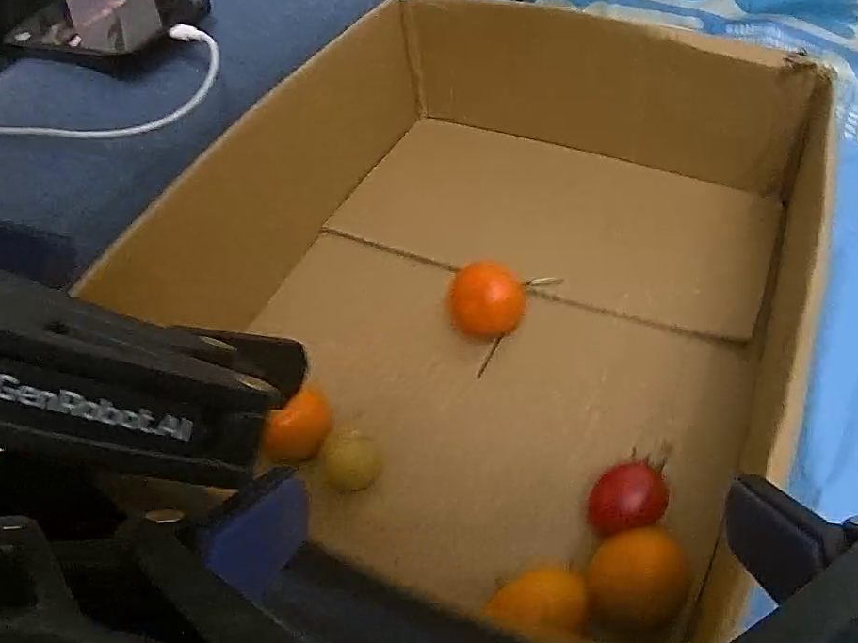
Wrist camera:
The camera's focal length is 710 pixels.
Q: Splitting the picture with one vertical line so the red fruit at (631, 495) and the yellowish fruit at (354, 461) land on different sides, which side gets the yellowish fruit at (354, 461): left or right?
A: left
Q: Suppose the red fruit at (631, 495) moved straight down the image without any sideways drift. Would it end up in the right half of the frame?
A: yes
